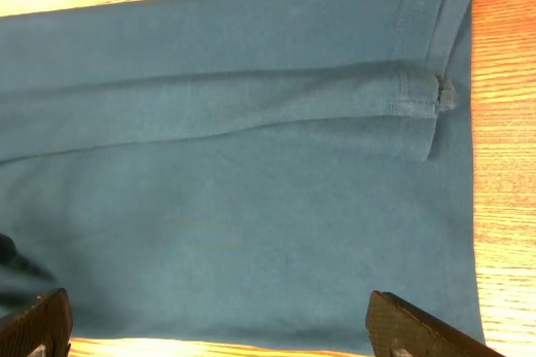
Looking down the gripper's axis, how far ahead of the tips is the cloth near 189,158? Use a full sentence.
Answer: Along the tool axis, the cloth near 189,158 sits beyond the tool tip by 20.3 cm.
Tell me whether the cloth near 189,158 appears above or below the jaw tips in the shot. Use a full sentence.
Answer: The cloth near 189,158 appears above the jaw tips in the shot.
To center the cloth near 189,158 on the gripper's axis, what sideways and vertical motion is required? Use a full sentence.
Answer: To center the cloth near 189,158 on the tool axis, the gripper moves 3.3 cm left and 3.0 cm down.
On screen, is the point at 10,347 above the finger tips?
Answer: No.
